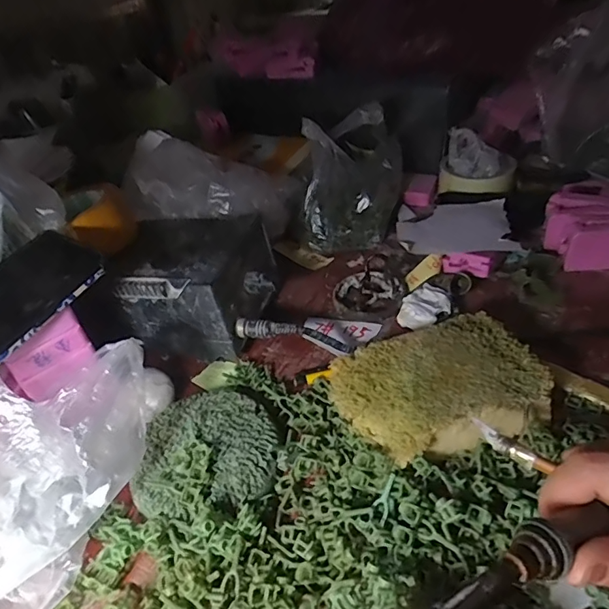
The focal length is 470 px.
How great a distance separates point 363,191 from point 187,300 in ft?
0.79

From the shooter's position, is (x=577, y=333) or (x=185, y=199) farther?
(x=185, y=199)

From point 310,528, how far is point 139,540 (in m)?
0.10

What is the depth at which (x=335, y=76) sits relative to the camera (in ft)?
1.93

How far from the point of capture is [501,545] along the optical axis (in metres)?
0.26

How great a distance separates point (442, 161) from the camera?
58.0 centimetres

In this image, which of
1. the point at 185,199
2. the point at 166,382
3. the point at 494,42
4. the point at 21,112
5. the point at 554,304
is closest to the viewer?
the point at 166,382

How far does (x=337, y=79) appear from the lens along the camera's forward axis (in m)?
0.59

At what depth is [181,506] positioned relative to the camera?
11.62 inches

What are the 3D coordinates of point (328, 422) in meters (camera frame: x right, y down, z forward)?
(0.018, 0.088, 0.349)

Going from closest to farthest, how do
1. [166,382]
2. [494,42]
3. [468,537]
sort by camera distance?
[468,537] < [166,382] < [494,42]

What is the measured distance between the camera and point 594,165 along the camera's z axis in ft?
1.77

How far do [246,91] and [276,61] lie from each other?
73 millimetres

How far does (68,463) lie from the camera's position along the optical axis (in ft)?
0.92

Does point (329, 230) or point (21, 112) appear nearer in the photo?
point (329, 230)

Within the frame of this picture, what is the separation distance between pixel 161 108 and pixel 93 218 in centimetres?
38.2

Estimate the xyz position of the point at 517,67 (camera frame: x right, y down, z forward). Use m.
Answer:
(0.248, -0.276, 0.545)

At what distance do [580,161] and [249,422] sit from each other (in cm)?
48.4

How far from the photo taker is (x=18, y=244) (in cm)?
36.3

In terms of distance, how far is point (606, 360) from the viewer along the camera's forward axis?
1.237ft

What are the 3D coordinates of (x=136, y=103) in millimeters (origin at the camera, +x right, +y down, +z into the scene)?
(-254, -304, 706)

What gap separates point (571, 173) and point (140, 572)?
1.919 ft
